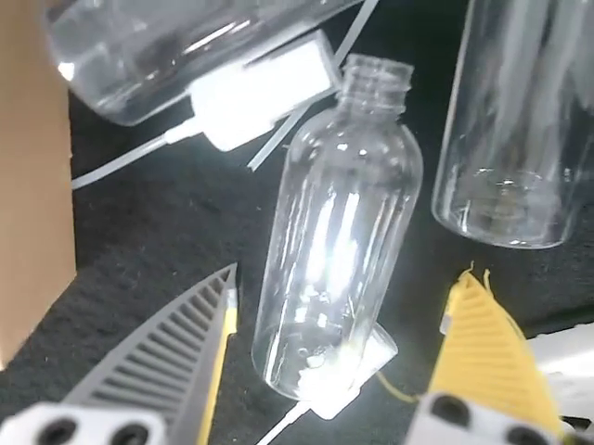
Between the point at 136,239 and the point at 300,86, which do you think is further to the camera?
the point at 136,239

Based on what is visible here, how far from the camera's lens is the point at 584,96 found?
10.8 centimetres

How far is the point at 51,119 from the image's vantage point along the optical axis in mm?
134

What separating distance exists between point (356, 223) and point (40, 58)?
0.335ft

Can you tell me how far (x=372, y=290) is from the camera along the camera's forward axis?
130 mm

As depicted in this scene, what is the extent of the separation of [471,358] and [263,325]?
6.9 cm

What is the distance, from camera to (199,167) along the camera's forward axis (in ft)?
0.517

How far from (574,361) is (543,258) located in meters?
0.044

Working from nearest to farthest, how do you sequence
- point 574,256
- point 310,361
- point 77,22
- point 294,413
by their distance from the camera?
point 77,22 < point 310,361 < point 574,256 < point 294,413

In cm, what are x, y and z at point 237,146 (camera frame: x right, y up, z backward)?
(-1.8, 2.5, -15.4)

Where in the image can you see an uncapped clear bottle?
(343,186)

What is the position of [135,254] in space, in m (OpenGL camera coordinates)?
(-0.062, -0.016, -0.174)

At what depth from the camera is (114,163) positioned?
0.156 meters

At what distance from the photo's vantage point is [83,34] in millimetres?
105

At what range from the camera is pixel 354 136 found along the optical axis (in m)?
0.115

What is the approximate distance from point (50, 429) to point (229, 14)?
0.098 m

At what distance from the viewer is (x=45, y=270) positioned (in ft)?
0.477

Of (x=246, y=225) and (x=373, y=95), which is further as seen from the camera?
(x=246, y=225)
